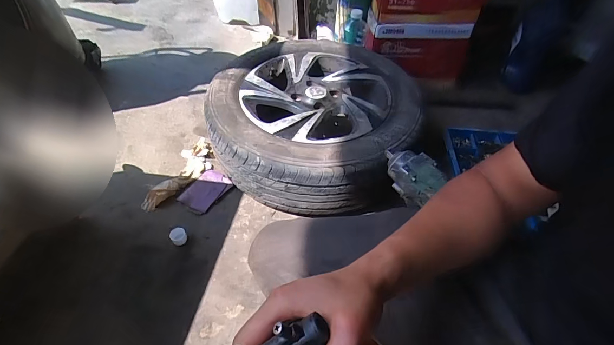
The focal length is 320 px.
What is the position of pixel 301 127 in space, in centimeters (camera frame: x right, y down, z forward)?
(-1.3, -11.6, 83.2)

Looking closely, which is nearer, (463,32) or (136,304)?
(136,304)

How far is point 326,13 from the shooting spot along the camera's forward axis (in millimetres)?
1582

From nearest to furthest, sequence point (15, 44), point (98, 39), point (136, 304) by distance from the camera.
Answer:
1. point (136, 304)
2. point (15, 44)
3. point (98, 39)

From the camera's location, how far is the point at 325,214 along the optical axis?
33.90 inches

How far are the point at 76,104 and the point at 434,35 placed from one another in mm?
1350

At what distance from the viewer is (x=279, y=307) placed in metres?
0.251

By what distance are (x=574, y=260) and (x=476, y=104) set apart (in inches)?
39.46

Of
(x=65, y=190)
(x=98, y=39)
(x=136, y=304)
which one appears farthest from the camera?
(x=98, y=39)

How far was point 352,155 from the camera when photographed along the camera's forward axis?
0.760m

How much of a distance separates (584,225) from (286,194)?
0.574 meters

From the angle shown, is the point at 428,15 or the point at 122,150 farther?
the point at 428,15

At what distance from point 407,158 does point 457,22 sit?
0.821m

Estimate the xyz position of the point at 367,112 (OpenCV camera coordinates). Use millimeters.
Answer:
(170, -169, 889)

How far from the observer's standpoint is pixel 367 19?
1.347 meters

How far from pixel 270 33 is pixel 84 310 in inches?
48.60

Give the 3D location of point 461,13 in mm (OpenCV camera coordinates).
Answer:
(565, -581, 1147)

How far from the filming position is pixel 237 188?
909 millimetres

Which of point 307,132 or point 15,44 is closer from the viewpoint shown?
point 307,132

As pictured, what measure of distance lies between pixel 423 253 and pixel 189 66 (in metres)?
1.340

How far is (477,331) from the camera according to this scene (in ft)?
1.182

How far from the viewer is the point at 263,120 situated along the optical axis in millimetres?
865

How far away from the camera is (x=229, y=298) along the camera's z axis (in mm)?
741
